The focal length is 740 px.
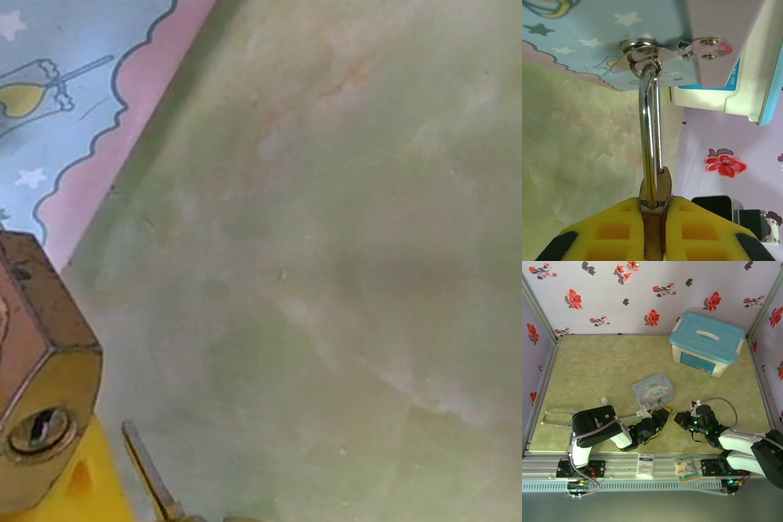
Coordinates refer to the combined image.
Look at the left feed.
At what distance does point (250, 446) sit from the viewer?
15.5 cm

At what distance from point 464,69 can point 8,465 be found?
8.4 centimetres

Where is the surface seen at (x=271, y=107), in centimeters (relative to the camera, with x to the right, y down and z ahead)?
(0.2, -3.0, 14.6)

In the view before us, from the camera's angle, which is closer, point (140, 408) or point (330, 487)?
point (330, 487)

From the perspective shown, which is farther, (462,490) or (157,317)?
(157,317)

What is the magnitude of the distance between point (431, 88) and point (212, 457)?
0.310 ft

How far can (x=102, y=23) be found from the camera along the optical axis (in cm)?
13.8

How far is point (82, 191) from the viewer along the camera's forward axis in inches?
6.88

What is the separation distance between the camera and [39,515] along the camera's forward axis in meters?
0.099

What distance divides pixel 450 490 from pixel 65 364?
0.209 ft

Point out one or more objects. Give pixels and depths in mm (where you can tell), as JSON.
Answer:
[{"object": "brass padlock", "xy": [23, 368], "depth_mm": 86}, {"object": "slim key", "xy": [160, 487]}]

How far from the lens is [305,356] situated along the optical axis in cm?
14.1

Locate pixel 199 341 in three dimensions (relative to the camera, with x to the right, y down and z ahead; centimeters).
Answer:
(-1.4, 1.9, 16.9)

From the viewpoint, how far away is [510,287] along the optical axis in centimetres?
10.7

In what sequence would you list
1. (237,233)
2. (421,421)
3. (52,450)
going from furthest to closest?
1. (237,233)
2. (421,421)
3. (52,450)

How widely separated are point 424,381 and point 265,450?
4.5 centimetres

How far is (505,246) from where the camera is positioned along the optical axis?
4.21 inches

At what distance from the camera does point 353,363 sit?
0.429ft
